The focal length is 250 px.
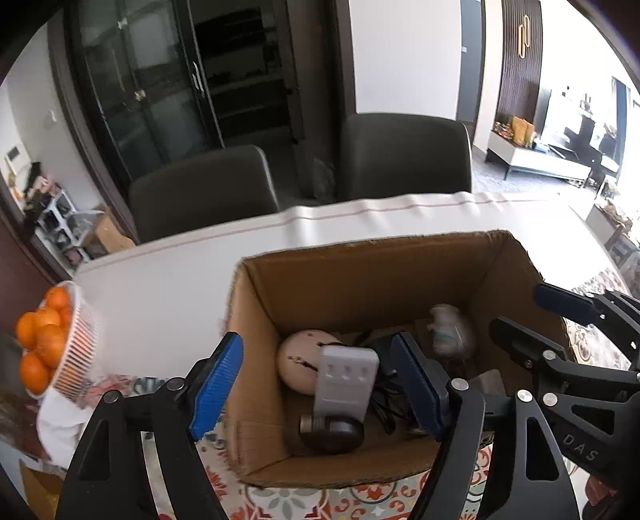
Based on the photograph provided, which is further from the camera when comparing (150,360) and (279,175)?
(279,175)

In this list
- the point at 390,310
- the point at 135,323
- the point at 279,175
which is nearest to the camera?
the point at 390,310

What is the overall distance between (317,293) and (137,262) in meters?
0.441

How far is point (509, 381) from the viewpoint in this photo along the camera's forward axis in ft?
0.561

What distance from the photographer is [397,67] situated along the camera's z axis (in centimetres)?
83.4

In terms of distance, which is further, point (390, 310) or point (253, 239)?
point (253, 239)

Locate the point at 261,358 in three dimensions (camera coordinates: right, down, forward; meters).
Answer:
(-0.045, 0.070, 0.187)

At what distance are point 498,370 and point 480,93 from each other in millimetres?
2976

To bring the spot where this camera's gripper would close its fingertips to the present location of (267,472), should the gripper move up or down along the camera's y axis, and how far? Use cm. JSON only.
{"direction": "down", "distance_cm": 8.0}

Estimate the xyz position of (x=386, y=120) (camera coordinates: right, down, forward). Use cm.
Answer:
(17.7, -38.9, 52.6)

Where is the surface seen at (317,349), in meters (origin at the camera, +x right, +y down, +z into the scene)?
(0.000, 0.076, 0.233)

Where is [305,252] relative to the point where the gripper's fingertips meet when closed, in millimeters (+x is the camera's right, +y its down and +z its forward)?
(-9, -49, 52)

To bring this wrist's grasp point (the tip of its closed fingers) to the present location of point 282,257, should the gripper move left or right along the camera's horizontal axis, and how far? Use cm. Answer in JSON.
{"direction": "left", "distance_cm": 2.6}

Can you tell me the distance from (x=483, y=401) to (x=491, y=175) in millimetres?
2703

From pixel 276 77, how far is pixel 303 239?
2.838m

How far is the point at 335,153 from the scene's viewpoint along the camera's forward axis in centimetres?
142.6

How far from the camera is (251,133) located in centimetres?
268.9

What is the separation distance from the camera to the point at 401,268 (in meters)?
0.200

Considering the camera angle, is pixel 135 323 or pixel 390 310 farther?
pixel 135 323

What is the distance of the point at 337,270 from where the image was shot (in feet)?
0.642

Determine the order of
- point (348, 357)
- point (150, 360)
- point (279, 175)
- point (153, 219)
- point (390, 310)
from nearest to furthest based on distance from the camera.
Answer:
point (348, 357), point (390, 310), point (150, 360), point (153, 219), point (279, 175)

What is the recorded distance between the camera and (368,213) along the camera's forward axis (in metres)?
0.436

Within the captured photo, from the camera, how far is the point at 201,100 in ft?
3.015

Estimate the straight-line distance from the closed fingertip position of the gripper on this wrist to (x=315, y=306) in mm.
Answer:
101

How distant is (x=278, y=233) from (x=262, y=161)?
0.157 meters

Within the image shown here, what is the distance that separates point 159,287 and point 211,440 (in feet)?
0.909

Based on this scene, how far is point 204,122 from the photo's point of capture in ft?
3.348
